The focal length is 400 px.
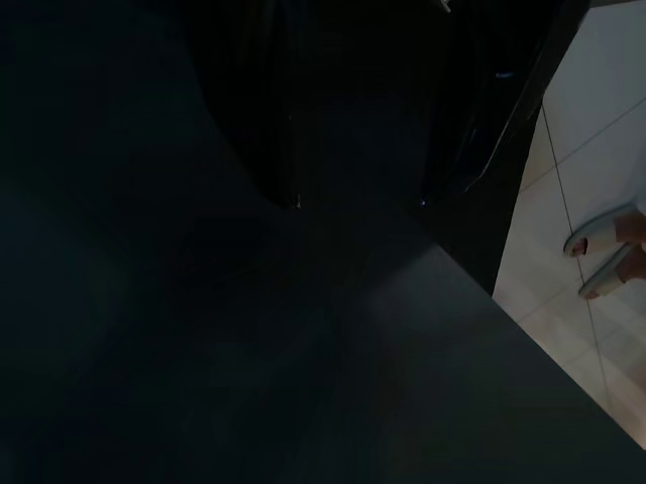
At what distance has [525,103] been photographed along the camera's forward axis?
0.073m

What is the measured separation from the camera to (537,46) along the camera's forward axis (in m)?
0.064

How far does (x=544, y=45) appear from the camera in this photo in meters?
0.064

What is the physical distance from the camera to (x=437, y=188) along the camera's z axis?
10.0cm

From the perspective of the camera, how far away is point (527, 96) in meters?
0.071
